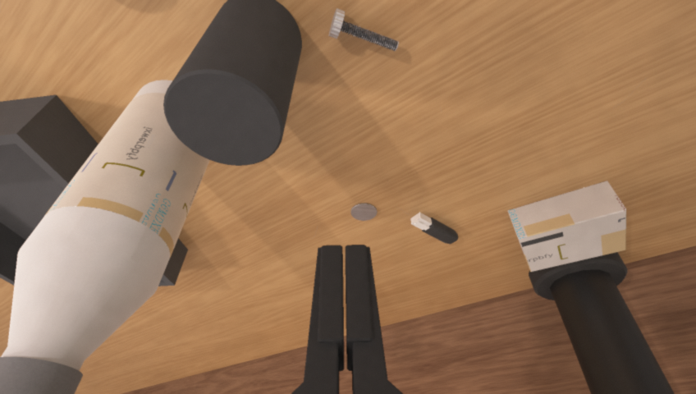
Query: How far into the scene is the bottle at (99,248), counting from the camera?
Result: 14.6 cm
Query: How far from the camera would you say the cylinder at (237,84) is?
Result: 13.5 cm
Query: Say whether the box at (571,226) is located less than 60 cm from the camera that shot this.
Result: yes
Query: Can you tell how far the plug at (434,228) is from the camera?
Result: 32.0 cm
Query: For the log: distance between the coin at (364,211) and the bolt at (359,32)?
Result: 16.3 cm
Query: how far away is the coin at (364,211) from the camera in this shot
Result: 31.8 cm
